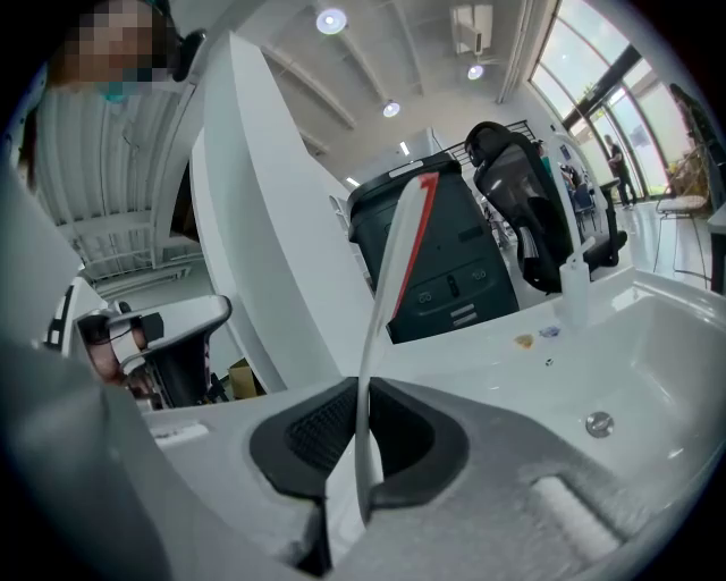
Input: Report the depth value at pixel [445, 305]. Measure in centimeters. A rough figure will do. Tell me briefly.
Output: The distance between the lens and pixel [445, 305] is 61 centimeters.
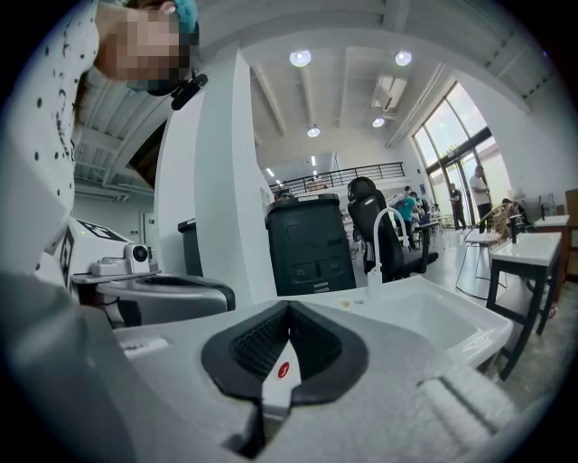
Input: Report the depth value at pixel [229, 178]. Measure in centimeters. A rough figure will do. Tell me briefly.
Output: The distance between the lens and pixel [229, 178] is 44 centimeters.
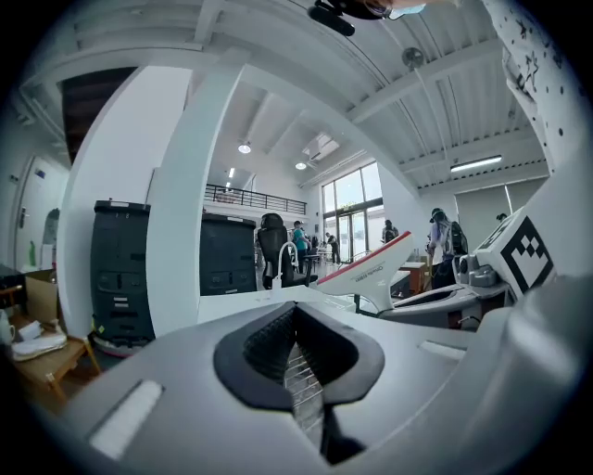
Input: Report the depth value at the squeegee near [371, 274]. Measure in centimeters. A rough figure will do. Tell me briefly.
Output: The distance between the lens and the squeegee near [371, 274] is 16 centimeters.
